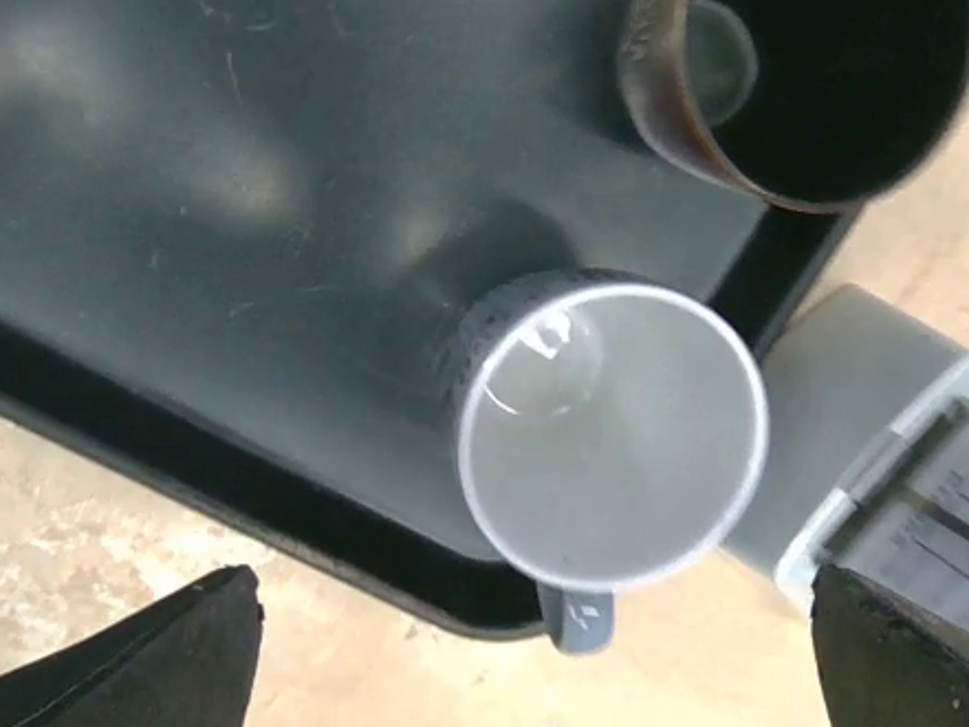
Placing a thin print of this photo face down on a lightbox and looking down through the paper, which side would the black tray near (157, 161) appear on: right or left?
(a) left (b) right
Answer: (b)
Suppose the image is rotated 180 degrees. Which of the white cup near (604, 386) or the brown mug near (800, 38) would end up nearer the top edge?
(a) the brown mug (b) the white cup
Answer: (b)
In a left-right flipped copy of this picture, which side would the brown mug near (800, 38) be on relative to the white cup near (604, 386), left or right?
(a) right (b) left
Answer: (b)
